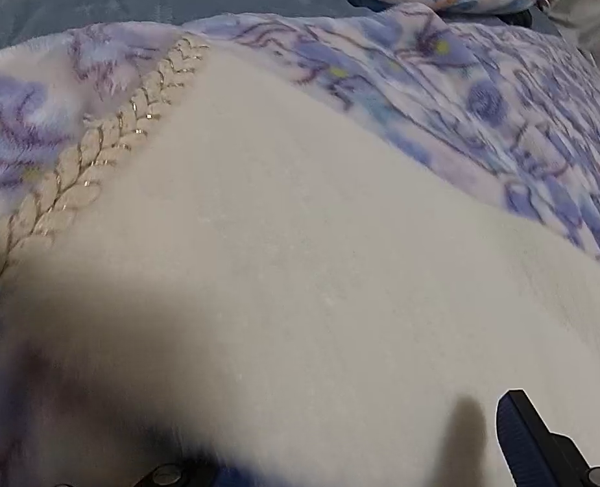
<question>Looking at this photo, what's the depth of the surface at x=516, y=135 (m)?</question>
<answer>Approximately 0.298 m</answer>
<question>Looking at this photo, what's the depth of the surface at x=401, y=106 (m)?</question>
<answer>Approximately 0.226 m</answer>
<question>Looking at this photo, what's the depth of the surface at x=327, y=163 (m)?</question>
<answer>Approximately 0.149 m</answer>
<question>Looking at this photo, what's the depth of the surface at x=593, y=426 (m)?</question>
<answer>Approximately 0.129 m</answer>
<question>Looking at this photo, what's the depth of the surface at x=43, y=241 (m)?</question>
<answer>Approximately 0.087 m</answer>
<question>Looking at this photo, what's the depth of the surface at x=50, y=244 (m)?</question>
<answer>Approximately 0.088 m</answer>
